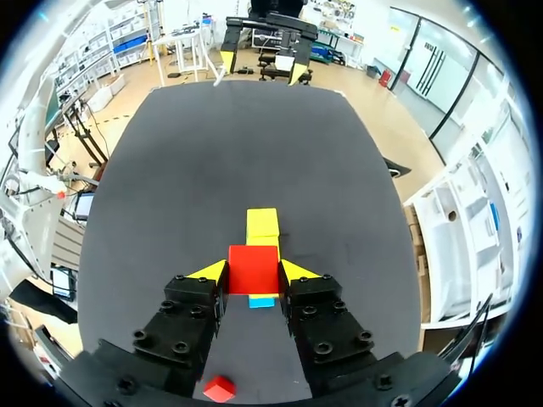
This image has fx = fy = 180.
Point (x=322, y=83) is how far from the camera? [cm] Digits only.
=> 223.6
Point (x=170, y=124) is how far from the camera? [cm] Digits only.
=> 36.9
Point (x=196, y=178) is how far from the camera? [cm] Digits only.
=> 30.2
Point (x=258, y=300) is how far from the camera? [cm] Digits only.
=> 19.5
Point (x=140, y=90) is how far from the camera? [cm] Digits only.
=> 192.5
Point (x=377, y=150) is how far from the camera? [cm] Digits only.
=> 39.2
